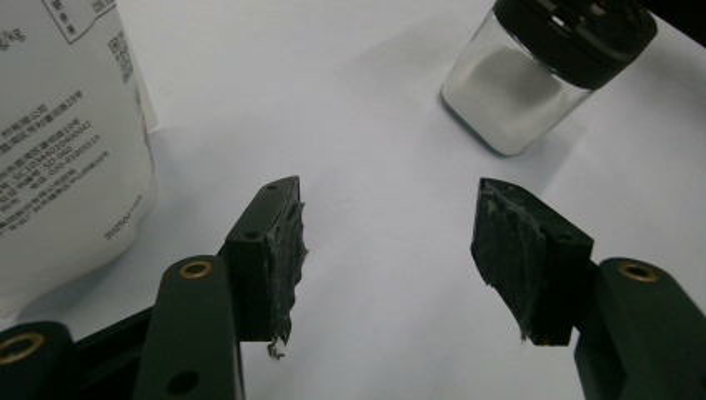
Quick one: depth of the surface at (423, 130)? 23.2 cm
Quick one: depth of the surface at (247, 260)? 7.3 cm
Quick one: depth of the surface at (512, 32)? 18.9 cm
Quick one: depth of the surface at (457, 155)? 22.9 cm
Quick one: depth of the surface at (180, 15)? 22.1 cm
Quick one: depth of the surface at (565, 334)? 7.8 cm
